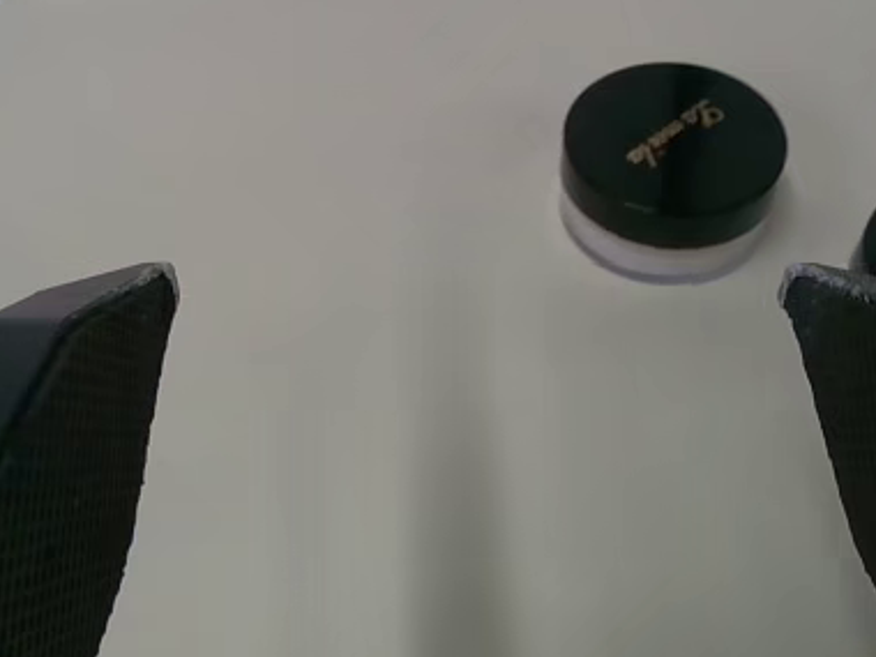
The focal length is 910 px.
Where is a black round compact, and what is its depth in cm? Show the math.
Position in the image: (676, 146)
Opposite edges: (562, 168), (781, 177)
Apparent size = √((781 − 562)² + (177 − 168)²) = 219 px
Physical size ≈ 4.9 cm
Distance = focal length × physical size / apparent size = 910 × 4.9 / 219 = 20.4 cm
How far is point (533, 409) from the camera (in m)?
0.199
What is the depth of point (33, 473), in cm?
6.5
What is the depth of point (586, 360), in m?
0.204
